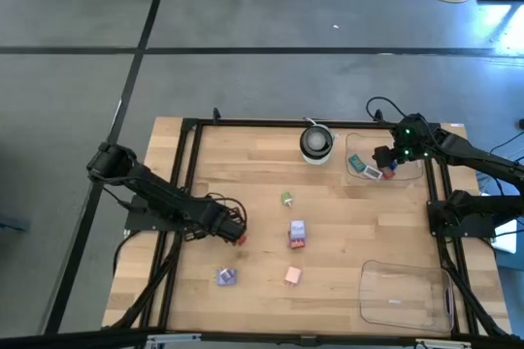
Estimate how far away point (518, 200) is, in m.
0.75
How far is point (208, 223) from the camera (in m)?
0.78
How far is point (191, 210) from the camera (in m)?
0.76
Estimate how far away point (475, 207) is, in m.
0.86
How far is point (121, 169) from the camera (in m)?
0.72
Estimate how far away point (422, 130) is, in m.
0.81
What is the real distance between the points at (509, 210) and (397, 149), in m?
0.33
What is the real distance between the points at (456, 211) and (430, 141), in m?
0.26
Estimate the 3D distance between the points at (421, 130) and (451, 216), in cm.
30.3
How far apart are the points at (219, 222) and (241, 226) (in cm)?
6.1
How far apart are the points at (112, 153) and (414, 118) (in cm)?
74.5
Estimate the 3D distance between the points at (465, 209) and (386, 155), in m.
0.28
